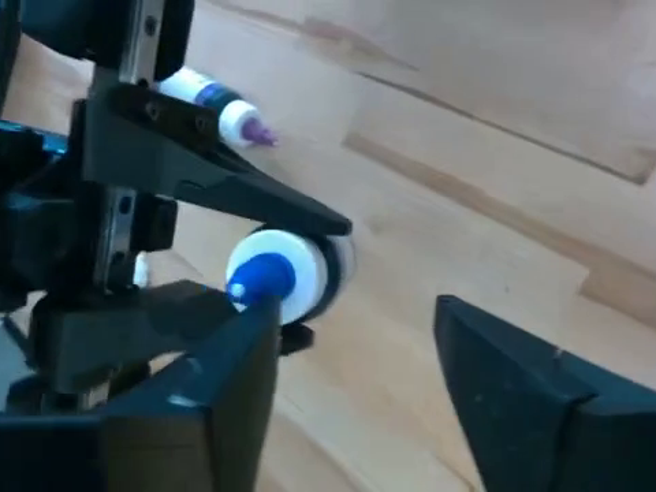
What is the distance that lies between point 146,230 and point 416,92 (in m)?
0.172

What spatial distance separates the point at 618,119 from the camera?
0.695 ft

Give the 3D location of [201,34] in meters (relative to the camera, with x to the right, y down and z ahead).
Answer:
(-0.098, -0.163, 0.341)

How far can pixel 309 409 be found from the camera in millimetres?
298

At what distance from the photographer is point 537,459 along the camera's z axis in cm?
6.9

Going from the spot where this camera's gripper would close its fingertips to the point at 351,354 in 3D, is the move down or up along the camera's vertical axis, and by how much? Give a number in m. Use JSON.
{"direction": "down", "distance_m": 0.050}

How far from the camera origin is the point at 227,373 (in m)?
0.067

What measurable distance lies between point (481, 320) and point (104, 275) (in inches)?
4.88

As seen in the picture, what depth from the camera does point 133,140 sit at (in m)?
0.128

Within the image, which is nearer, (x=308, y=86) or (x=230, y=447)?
(x=230, y=447)

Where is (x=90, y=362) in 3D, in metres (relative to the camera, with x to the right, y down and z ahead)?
(-0.076, 0.037, 0.141)

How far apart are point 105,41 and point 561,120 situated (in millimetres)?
206

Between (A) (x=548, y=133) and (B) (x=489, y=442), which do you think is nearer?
(B) (x=489, y=442)

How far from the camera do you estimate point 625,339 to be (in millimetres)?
211

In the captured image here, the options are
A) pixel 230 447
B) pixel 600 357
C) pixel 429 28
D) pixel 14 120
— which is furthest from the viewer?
pixel 14 120

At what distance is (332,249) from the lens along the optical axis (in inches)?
5.38

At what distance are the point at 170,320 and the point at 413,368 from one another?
0.164 meters

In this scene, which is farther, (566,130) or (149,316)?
(566,130)

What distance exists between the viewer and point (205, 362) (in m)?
0.071

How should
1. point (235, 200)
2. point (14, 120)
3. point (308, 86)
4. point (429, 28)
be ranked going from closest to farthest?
point (235, 200) → point (429, 28) → point (308, 86) → point (14, 120)

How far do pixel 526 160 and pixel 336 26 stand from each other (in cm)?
14.7

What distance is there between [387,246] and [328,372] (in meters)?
0.092

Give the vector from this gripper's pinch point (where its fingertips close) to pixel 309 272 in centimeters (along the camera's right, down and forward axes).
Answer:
(-1.5, -1.1, 1.8)

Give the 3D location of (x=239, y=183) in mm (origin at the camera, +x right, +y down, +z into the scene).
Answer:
(-26, -18, 130)

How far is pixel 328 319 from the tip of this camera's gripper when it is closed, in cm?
18.4

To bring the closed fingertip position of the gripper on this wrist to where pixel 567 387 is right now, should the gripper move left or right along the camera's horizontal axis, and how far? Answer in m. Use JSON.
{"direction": "right", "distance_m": 0.025}

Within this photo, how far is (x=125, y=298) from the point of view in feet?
0.490
